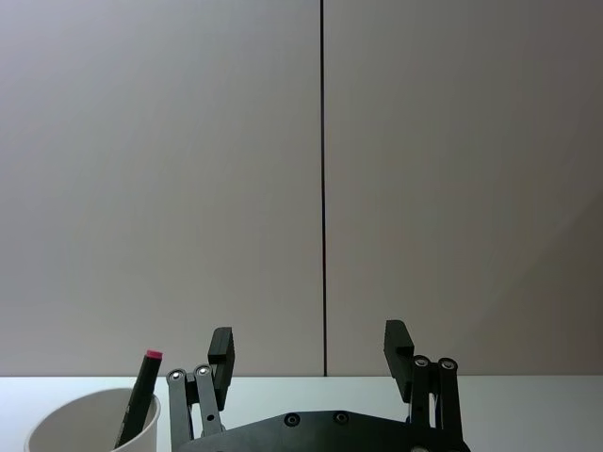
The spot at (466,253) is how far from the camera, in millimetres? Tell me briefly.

Relative to the camera, the spot at (466,253) sits at a depth of 496 mm.

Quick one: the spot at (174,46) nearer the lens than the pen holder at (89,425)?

no

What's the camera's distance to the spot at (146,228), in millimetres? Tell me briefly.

The spot at (146,228) sits 511 mm from the camera.

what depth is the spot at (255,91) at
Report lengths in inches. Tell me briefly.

The distance between the lens and the spot at (255,91) is 18.8 in.

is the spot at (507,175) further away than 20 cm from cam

yes

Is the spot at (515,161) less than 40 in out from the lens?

yes

